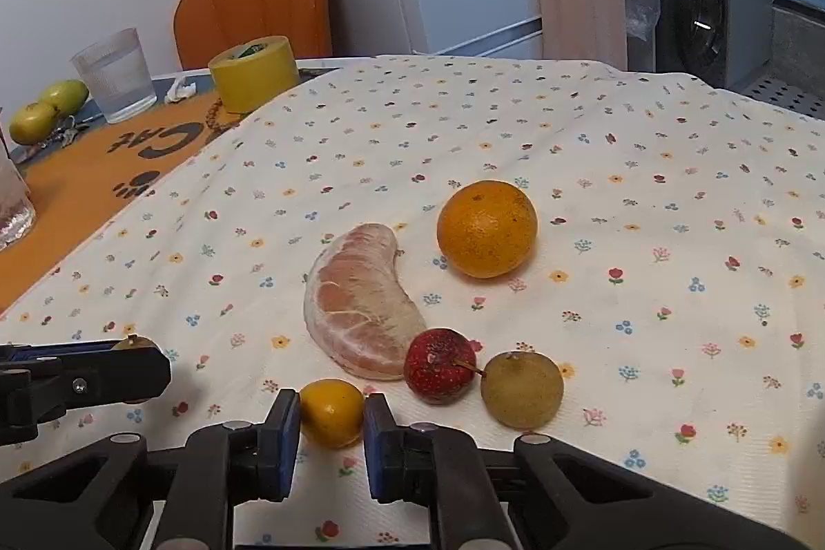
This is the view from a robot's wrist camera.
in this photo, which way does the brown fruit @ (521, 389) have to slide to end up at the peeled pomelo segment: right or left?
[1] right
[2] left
[2]

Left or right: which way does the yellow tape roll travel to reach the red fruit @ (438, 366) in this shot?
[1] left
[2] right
[2]

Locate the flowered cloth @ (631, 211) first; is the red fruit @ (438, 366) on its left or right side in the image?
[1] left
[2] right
[1]

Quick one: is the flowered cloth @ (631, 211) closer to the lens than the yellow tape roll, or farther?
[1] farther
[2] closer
[2]

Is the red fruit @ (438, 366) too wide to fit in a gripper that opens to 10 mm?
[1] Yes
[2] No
[1]

